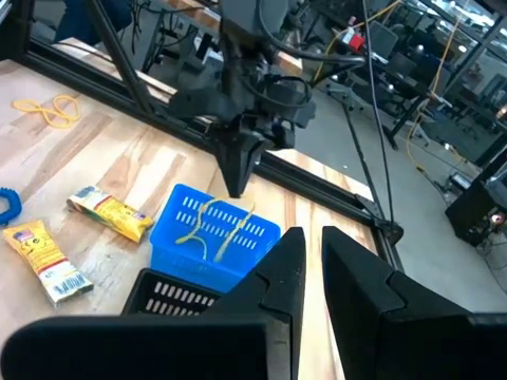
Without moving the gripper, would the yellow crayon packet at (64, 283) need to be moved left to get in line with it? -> No
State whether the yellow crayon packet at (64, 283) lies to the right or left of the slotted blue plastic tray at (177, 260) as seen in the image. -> left
